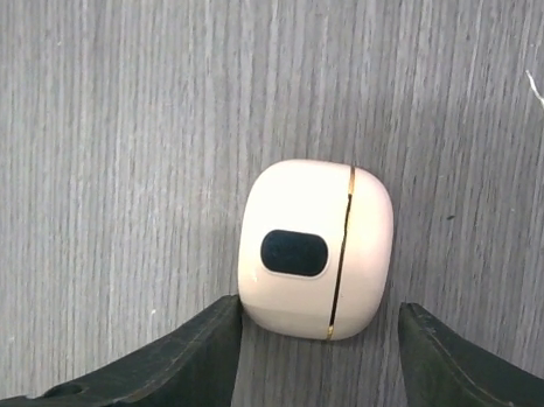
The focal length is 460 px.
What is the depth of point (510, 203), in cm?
15.2
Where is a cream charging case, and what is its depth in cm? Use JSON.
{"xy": [315, 247], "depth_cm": 12.5}
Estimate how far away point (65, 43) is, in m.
0.140
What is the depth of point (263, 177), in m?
0.133
